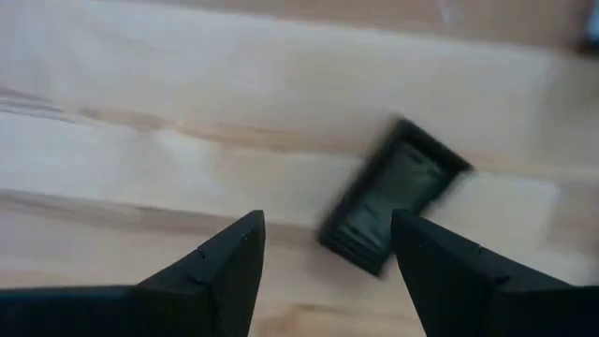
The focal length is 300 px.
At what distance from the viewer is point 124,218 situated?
14.9 centimetres

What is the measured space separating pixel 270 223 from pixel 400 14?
106 millimetres

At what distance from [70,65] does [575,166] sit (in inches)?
8.80

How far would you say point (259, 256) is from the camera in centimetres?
9.5

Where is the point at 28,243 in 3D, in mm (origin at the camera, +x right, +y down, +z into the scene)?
(-144, 39, 156)

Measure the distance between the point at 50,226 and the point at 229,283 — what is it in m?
0.141

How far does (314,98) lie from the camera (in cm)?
12.9

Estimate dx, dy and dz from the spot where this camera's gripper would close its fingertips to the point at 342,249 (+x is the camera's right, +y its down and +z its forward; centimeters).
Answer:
(0.6, 1.7, 2.7)

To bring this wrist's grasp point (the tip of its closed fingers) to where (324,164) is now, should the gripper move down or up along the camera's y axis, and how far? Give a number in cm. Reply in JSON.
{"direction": "up", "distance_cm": 2.1}

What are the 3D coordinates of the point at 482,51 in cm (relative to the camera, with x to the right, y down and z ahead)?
(7.1, -4.7, 12.0)

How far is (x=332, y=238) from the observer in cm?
13.5

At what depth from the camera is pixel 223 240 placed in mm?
80

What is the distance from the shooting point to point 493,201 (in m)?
0.138

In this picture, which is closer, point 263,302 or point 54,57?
point 54,57

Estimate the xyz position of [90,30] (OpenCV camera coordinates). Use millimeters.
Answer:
(-89, -58, 125)

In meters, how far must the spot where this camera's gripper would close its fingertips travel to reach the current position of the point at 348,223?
0.025

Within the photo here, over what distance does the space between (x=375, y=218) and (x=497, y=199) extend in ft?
0.191

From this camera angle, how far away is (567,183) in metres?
0.134

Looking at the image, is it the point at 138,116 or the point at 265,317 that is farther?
the point at 265,317

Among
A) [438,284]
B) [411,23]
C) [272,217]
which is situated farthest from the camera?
[272,217]

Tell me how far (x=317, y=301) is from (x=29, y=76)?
17.0 cm

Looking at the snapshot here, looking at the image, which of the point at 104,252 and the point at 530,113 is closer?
the point at 530,113

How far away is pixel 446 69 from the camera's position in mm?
123

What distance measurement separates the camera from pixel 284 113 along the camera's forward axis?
0.430ft

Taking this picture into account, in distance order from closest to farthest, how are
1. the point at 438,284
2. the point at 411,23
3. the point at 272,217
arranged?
the point at 438,284
the point at 411,23
the point at 272,217

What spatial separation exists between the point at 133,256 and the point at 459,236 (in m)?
0.152

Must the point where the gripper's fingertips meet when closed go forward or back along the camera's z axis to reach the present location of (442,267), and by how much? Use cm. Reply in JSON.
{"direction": "back", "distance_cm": 3.5}
